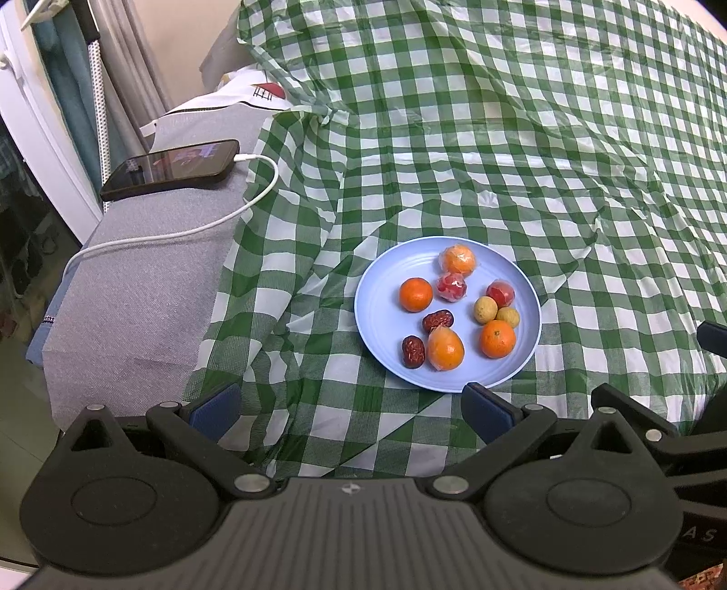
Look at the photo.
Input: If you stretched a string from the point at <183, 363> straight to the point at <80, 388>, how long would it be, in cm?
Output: 8.3 cm
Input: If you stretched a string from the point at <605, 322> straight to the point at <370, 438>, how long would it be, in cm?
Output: 30.4 cm
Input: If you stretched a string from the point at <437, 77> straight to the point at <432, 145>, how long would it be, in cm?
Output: 14.3 cm
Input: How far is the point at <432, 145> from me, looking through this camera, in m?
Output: 0.564 m
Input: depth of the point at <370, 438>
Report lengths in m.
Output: 0.282 m
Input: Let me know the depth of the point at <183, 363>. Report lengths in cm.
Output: 21.6 cm
